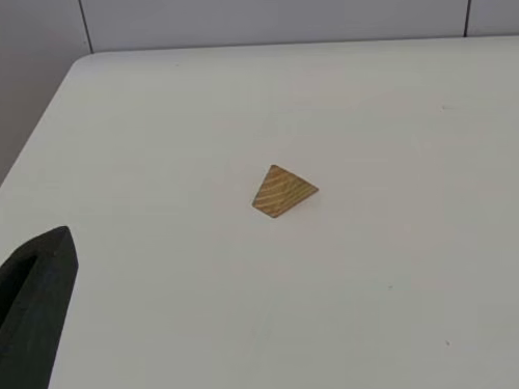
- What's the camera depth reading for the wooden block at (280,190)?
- The wooden block at (280,190) sits about 19.8 inches away.
